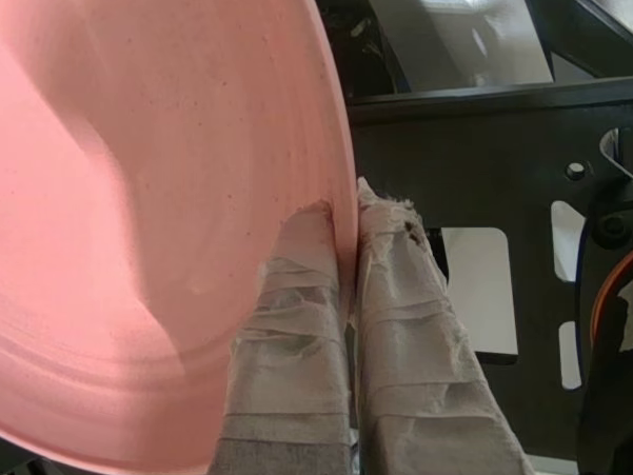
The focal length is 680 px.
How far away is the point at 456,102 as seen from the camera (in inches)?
9.37

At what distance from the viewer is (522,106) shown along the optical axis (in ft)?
0.748

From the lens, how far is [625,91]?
21.5cm

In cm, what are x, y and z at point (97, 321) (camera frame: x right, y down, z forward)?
(-7.2, 2.8, 21.8)

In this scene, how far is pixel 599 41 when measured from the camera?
417mm

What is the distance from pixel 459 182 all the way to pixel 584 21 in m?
0.226

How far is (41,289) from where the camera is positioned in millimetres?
220

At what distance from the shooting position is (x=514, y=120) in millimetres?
231

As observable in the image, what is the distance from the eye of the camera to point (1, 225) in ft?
0.708

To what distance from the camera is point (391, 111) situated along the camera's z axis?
9.75 inches

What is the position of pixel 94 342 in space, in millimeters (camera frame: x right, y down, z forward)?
(-73, 35, 218)

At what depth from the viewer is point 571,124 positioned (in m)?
0.224

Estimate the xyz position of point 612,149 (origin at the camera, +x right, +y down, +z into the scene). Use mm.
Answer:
(98, -29, 228)
